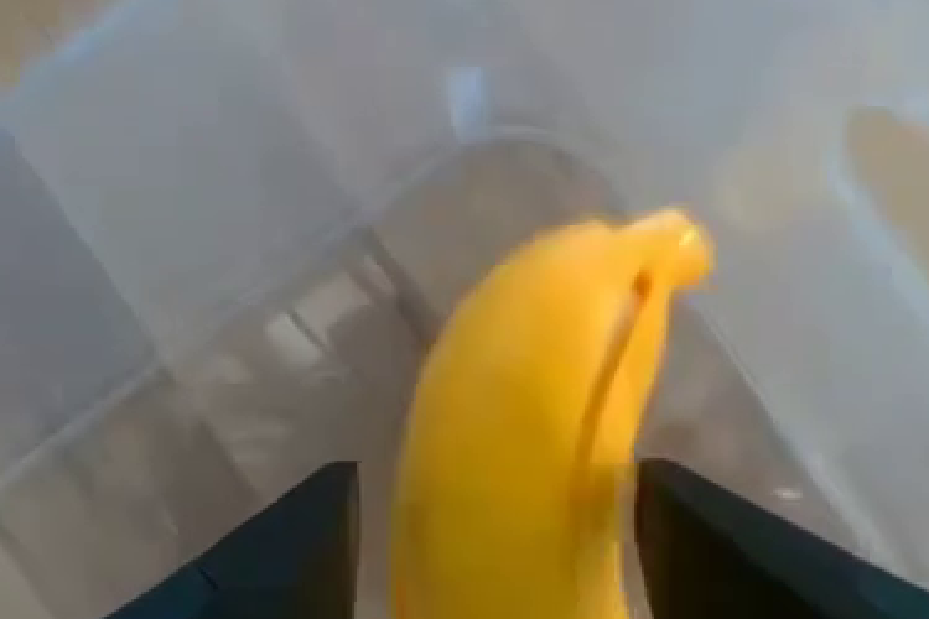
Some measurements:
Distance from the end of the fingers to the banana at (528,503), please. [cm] Approx. 0.4 cm
